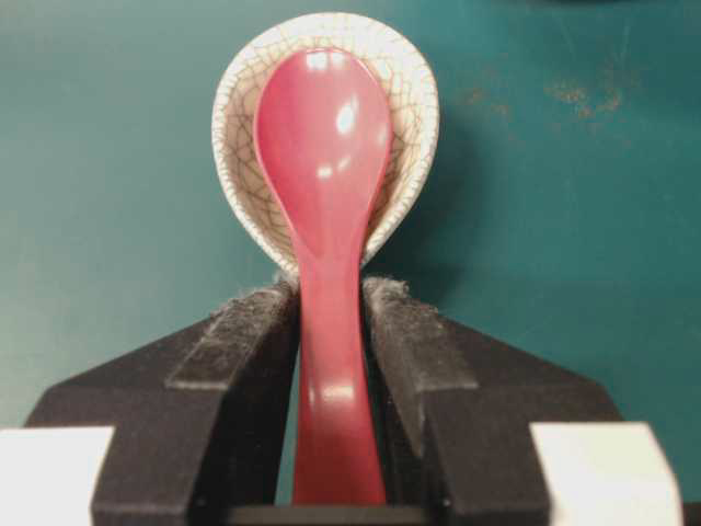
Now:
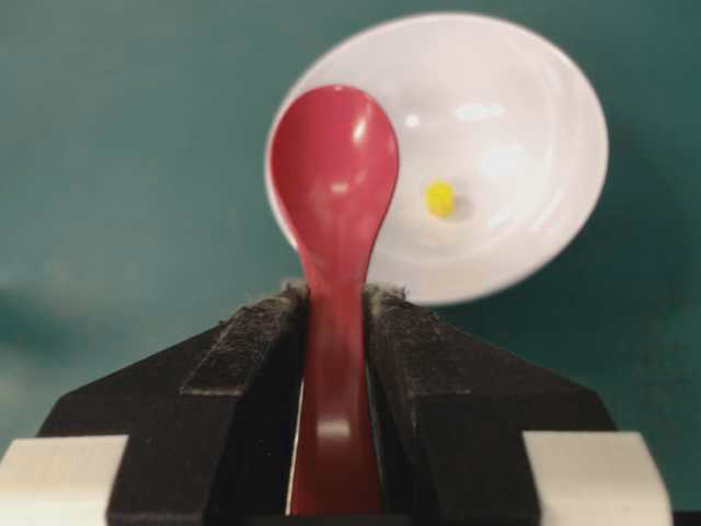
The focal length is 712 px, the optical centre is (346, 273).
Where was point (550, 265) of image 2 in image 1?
out of view
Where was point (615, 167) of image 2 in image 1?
out of view
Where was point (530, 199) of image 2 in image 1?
out of view
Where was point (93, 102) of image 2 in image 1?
out of view
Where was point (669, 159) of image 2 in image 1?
out of view
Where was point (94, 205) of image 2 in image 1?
out of view
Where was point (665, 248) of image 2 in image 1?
out of view
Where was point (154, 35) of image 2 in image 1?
out of view
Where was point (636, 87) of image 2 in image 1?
out of view
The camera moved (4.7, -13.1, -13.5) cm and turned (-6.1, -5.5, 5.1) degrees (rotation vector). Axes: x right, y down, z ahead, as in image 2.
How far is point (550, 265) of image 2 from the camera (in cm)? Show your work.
In image 1: out of view, so can't triangulate
Depth by eye ≈ 35.9 cm
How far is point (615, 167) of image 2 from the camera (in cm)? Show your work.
In image 1: out of view, so can't triangulate
Depth by eye ≈ 37.5 cm
